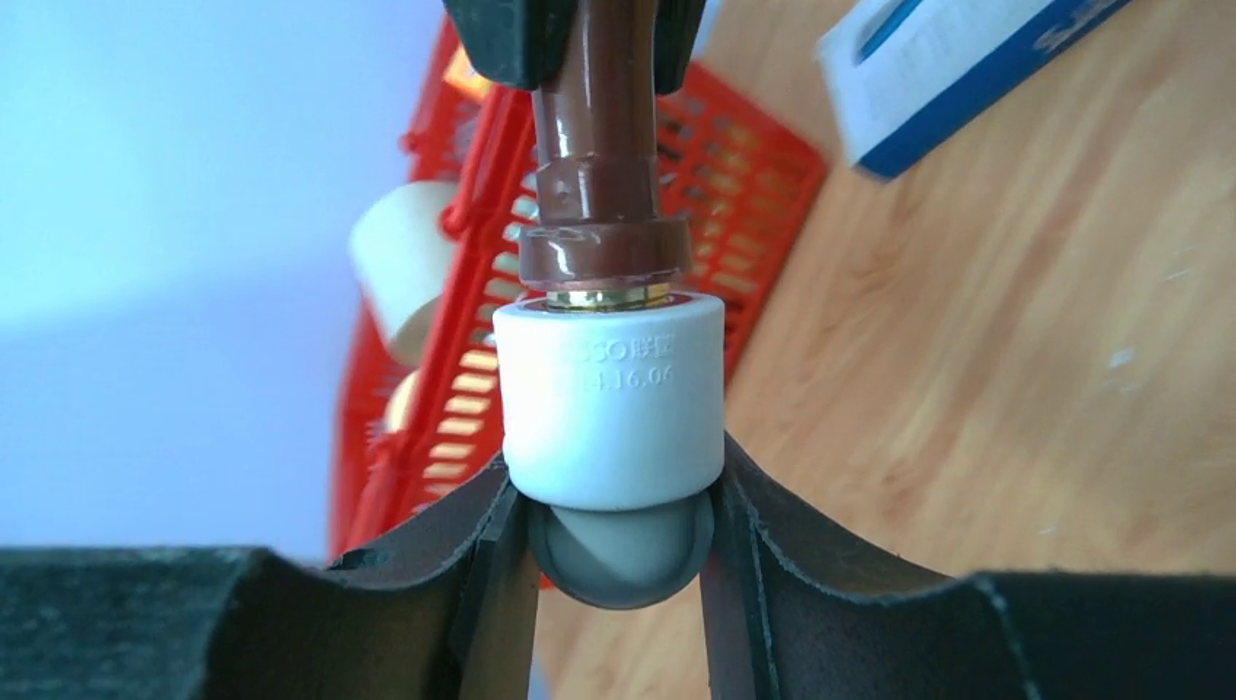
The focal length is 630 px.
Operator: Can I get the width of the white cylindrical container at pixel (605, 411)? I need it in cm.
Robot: 3.5 cm
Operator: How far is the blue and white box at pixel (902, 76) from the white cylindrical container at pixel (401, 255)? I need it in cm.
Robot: 35.9 cm
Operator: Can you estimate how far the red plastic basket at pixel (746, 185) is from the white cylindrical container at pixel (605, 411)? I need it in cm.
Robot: 34.9 cm
